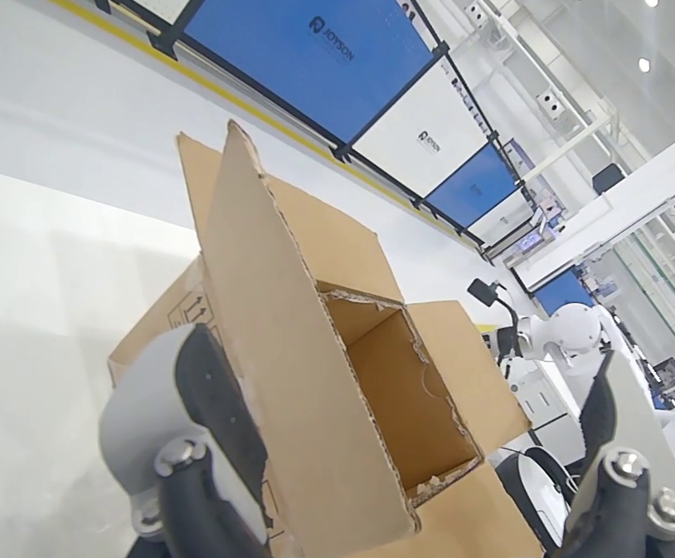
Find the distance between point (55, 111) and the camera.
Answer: From the viewpoint of this photo, point (55, 111) is 151.1 centimetres away.
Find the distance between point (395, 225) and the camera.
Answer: From the viewpoint of this photo, point (395, 225) is 354.4 centimetres away.
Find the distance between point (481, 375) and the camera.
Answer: From the viewpoint of this photo, point (481, 375) is 54.4 centimetres away.
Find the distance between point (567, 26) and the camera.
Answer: From the viewpoint of this photo, point (567, 26) is 660.2 centimetres away.
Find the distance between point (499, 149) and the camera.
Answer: From the viewpoint of this photo, point (499, 149) is 409.9 centimetres away.
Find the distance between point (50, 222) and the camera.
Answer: From the viewpoint of this photo, point (50, 222) is 44.7 centimetres away.
